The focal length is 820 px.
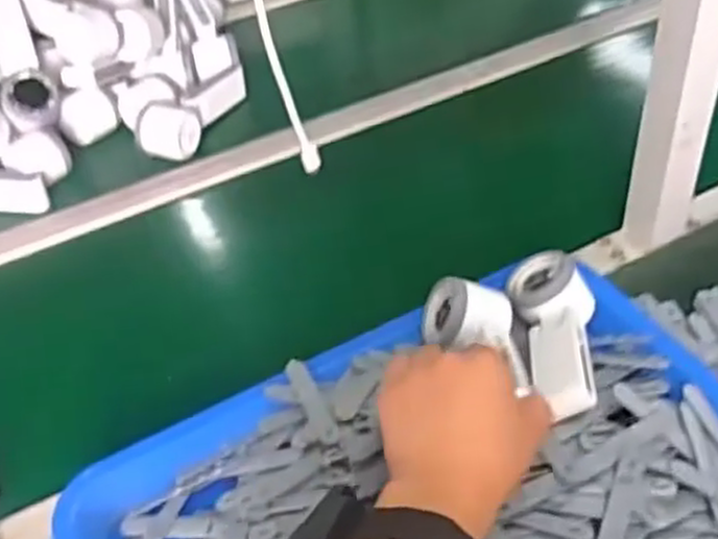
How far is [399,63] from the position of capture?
2.034m

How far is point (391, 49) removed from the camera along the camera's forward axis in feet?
6.614

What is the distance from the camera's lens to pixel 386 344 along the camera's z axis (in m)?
0.674

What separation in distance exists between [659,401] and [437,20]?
5.146ft

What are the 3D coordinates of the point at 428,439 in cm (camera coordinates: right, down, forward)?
(3.7, 9.2, 43.7)

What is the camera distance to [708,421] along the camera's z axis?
1.970 ft

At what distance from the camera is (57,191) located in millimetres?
995

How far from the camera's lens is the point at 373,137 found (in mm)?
1030

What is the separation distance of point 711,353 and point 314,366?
0.325 meters

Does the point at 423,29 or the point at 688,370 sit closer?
the point at 688,370

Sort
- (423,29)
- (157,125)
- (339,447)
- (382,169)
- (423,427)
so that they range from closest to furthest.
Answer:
(423,427) < (339,447) < (157,125) < (382,169) < (423,29)

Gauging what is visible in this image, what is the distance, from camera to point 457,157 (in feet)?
3.286

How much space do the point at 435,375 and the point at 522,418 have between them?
0.062 metres

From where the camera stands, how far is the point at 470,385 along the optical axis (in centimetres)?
46.5

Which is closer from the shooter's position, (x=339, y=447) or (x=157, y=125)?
(x=339, y=447)

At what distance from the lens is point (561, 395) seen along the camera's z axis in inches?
22.18

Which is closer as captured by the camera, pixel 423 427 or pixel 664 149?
pixel 423 427

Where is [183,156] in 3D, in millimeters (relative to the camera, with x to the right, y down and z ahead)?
(-205, -131, 958)

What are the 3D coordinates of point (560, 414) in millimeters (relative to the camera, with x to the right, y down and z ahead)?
(139, 100, 559)

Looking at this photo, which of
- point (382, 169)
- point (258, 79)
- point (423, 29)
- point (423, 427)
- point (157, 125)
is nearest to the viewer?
point (423, 427)

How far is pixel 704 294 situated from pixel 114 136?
70.0 cm

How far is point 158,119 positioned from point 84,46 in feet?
0.501

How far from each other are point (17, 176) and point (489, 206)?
552mm
